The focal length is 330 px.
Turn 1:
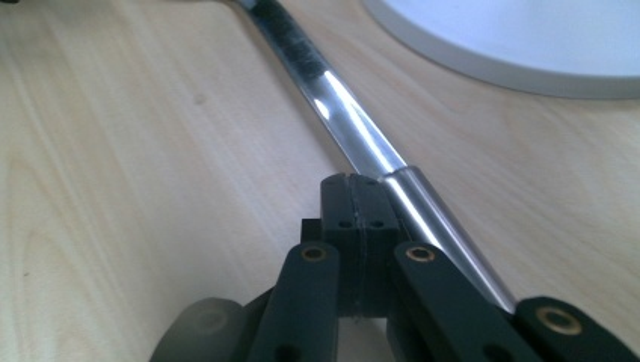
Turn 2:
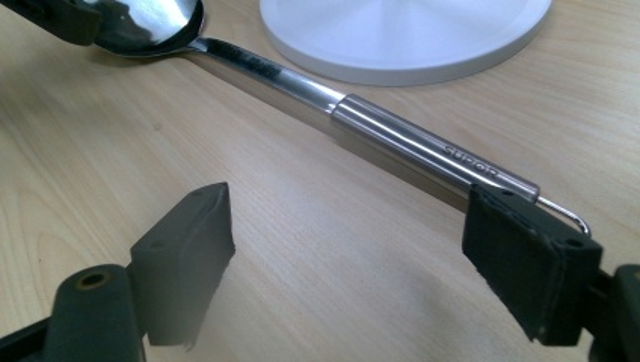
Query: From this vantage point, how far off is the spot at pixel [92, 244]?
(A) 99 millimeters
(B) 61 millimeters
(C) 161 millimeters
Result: C
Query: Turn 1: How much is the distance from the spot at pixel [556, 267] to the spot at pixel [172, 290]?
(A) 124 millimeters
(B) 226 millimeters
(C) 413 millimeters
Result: A
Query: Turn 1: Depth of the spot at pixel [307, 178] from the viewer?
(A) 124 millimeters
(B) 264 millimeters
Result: A
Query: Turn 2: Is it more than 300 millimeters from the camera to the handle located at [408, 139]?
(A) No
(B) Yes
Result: A
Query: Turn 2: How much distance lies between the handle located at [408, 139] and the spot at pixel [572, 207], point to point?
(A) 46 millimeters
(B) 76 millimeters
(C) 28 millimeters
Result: B
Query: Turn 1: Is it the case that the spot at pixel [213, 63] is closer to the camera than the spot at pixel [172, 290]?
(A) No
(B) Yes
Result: A
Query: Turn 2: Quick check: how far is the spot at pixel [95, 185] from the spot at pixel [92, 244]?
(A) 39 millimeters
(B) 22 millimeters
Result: A
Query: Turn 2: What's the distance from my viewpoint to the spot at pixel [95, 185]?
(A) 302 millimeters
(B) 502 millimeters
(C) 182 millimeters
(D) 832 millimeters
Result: C
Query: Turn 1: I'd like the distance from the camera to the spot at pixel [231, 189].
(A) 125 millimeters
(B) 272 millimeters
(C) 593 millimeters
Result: A
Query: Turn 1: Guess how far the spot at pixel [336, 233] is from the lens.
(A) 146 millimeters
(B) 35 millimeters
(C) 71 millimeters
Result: C
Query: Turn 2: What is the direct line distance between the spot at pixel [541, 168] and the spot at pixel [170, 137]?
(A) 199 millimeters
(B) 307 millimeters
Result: A
